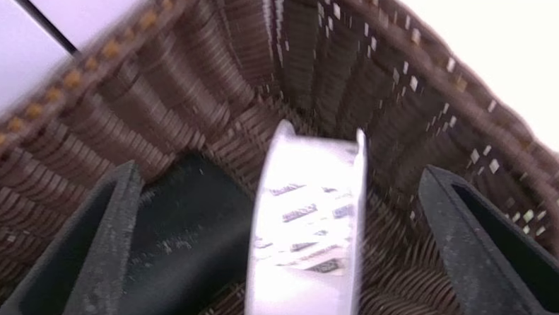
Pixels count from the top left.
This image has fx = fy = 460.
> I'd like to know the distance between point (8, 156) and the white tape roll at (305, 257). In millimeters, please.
137
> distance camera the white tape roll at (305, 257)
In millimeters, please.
161
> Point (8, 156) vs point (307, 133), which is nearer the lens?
point (8, 156)
